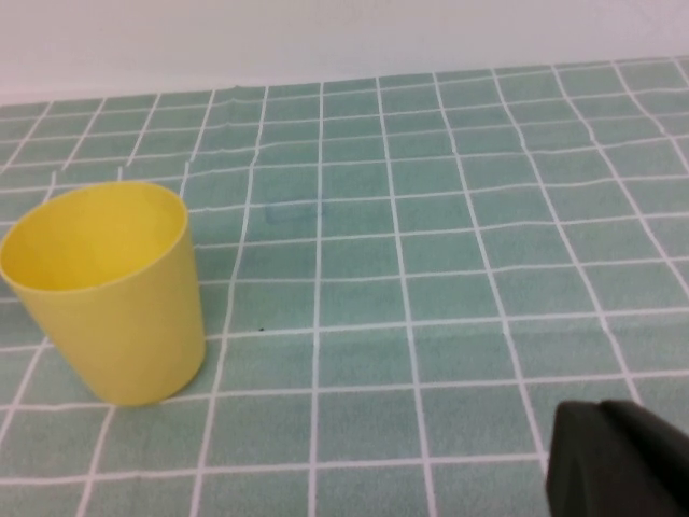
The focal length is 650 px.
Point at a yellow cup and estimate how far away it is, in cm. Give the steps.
Position in the image: (99, 264)
Edge pixels: (86, 187), (117, 403)
Apparent span = sqrt((117 - 86)^2 + (403 - 187)^2) = 218 px
Real span ≈ 10.2 cm
Depth = focal length * real span / apparent span = 650 * 10.2 / 218 = 30.4 cm
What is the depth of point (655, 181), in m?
0.429
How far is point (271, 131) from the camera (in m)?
0.520
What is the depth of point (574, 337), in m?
0.330
